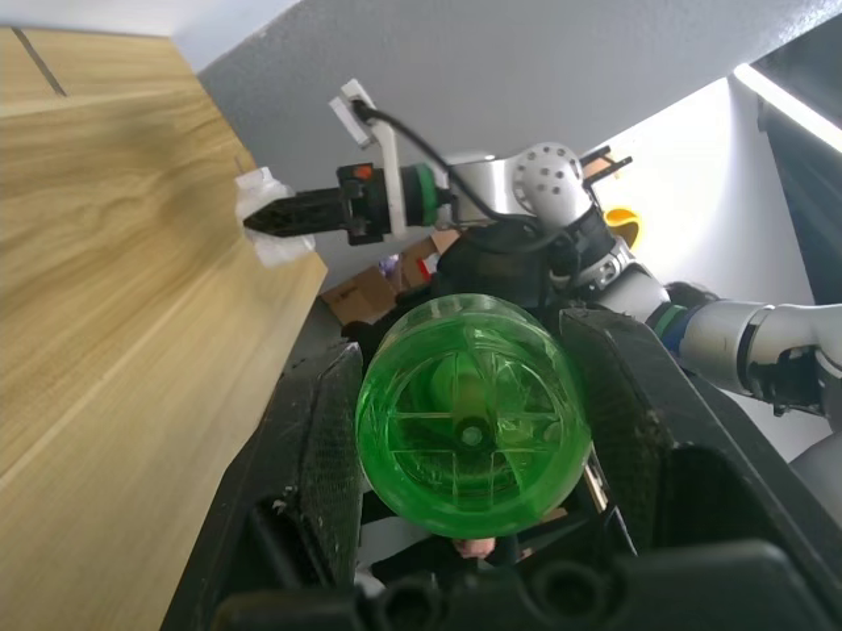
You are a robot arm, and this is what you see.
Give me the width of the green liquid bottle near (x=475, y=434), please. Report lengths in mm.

42 mm

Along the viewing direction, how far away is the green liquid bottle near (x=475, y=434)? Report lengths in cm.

9.7 cm

